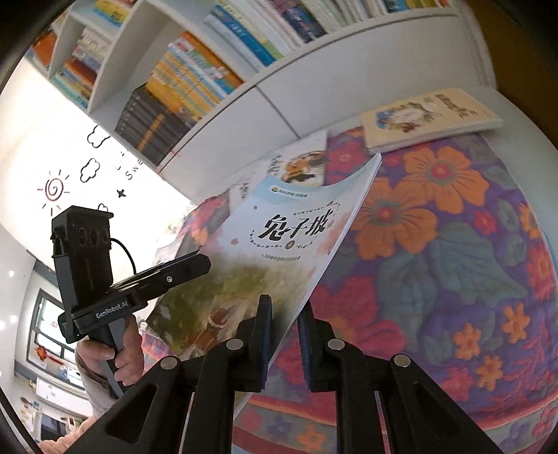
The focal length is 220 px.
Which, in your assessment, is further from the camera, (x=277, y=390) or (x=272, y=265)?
(x=277, y=390)

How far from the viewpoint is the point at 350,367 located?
0.065 meters

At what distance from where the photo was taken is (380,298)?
18.2cm

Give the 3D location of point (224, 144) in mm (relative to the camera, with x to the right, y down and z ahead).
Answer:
(-159, -284, 534)

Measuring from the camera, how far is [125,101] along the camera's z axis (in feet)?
1.343

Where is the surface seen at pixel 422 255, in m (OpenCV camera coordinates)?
(0.134, 0.008, 0.173)

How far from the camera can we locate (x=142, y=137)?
1.757 feet

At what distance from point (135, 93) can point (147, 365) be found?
73.2cm

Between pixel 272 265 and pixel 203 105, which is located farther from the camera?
pixel 203 105

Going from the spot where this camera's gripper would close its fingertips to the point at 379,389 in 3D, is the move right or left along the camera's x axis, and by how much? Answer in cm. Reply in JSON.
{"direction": "right", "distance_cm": 3.7}

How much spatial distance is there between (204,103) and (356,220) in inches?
20.34

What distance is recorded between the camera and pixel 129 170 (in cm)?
148.9

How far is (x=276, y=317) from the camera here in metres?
0.120

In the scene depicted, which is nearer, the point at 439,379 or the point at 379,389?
the point at 379,389

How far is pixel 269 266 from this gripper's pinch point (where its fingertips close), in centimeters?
4.5

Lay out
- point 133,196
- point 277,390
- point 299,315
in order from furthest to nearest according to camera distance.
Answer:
point 133,196 → point 277,390 → point 299,315

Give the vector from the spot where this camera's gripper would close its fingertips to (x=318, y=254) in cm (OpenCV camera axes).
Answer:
(2.2, -3.2, 0.3)

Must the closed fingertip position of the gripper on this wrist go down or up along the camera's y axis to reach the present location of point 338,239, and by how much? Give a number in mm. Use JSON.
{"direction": "up", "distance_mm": 41}

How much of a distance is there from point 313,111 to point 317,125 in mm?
38

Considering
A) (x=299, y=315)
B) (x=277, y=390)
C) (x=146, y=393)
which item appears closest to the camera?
(x=146, y=393)

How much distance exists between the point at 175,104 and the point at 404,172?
60.9cm

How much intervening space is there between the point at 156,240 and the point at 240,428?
0.871 metres

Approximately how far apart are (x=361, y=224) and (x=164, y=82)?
0.617 meters

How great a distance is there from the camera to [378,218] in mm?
225

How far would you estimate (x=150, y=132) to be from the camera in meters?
0.518

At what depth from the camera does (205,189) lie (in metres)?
0.713

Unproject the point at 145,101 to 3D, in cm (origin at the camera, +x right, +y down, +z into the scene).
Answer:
(-39.6, -42.3, 42.3)
